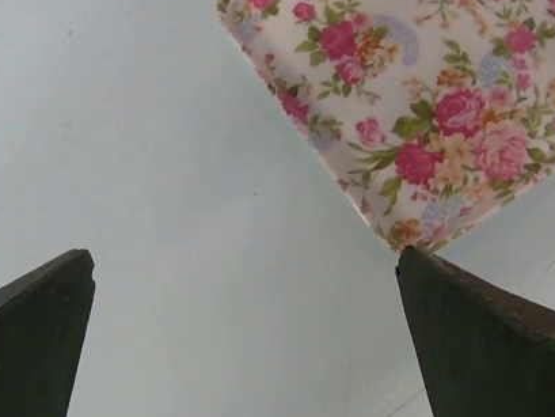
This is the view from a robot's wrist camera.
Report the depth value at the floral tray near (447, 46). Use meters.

Its depth is about 0.327 meters.

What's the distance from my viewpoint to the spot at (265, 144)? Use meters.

Roughly 0.343 meters.

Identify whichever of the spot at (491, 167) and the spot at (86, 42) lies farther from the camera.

the spot at (86, 42)

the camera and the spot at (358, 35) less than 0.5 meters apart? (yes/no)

yes

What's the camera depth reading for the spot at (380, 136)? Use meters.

Maybe 0.330 meters.

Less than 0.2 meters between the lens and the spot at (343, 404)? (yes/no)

no

